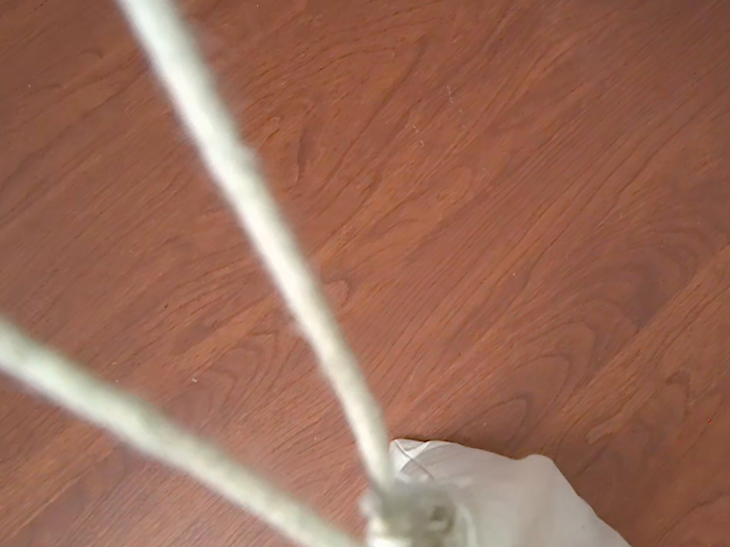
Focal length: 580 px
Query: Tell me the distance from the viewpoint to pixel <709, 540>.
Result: Approx. 30.5 centimetres.
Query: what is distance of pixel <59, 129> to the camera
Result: Approx. 46.8 centimetres.
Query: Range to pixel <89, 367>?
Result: Approx. 40.8 centimetres.
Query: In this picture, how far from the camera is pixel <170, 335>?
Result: Approx. 40.5 centimetres.
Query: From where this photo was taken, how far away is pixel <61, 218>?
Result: Approx. 44.5 centimetres.
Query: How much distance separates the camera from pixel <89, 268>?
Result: Approx. 42.9 centimetres.
